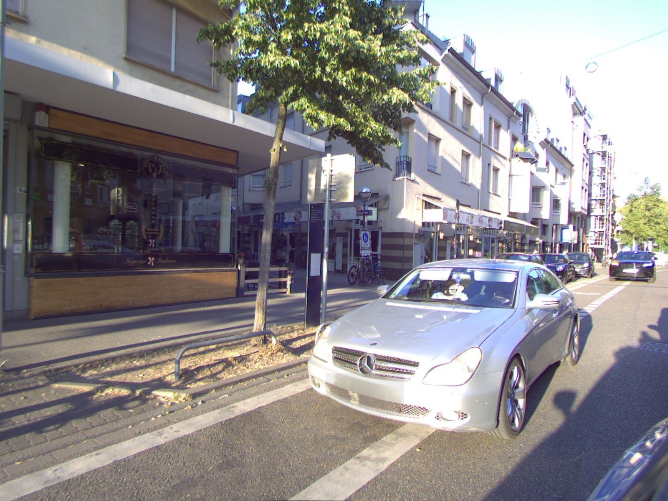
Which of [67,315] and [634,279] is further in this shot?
[634,279]

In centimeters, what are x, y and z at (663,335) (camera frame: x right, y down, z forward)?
(566, 141, 757)

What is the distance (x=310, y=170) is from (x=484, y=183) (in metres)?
19.9

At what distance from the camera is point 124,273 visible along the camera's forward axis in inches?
319

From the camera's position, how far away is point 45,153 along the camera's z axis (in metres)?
6.96

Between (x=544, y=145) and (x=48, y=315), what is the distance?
38.0 meters

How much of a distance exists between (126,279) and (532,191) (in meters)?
32.4

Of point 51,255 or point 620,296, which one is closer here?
point 51,255

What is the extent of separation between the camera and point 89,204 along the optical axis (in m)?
16.4

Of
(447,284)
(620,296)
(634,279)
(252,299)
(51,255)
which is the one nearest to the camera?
(447,284)

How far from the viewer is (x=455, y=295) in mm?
5568

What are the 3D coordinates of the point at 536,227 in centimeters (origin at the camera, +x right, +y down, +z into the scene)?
(1363, -149, 2907)

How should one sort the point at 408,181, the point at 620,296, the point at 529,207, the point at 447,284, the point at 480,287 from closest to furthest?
1. the point at 447,284
2. the point at 480,287
3. the point at 620,296
4. the point at 408,181
5. the point at 529,207

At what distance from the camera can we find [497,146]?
26196 mm

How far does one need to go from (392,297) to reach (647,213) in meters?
55.7

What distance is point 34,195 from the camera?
688 centimetres

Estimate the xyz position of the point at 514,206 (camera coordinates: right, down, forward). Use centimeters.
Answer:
(1227, -288, 2915)

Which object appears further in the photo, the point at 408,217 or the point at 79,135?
the point at 408,217

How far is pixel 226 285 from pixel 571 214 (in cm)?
4580

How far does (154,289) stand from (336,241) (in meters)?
13.4

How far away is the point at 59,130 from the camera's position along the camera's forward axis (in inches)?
278

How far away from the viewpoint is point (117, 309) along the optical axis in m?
8.04

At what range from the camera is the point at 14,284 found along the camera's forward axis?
6.72 m
